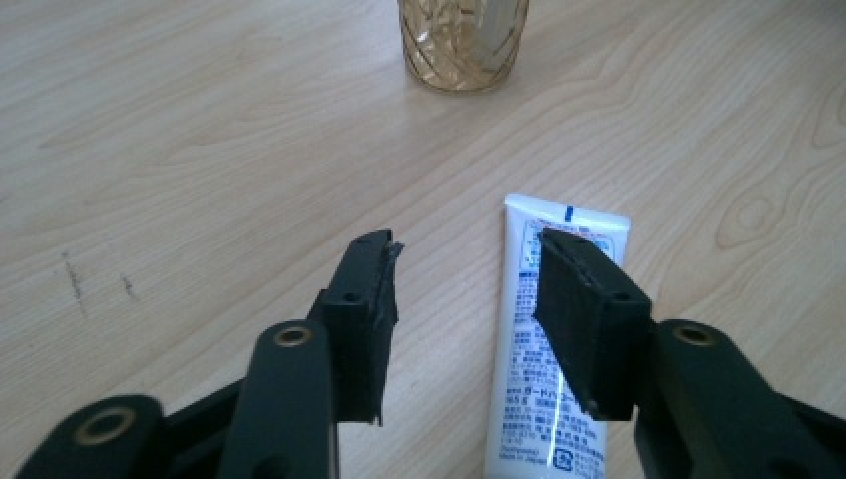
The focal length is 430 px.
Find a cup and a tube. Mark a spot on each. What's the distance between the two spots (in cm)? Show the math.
Cup: pixel (459, 44), depth ≈ 24.3 cm
Tube: pixel (543, 390), depth ≈ 15.1 cm
Offset in the image plane ≈ 16.4 cm
Depth offset = 24.3 − 15.1 = 9.2 cm
Distance = √(offset in the image plane² + depth offset²) = √(16.4² + 9.2²) = 18.8 cm
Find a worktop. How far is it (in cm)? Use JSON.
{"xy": [202, 150], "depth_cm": 24.8}
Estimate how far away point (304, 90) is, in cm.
26.9
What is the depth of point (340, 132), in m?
0.253
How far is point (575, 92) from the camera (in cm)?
26.6
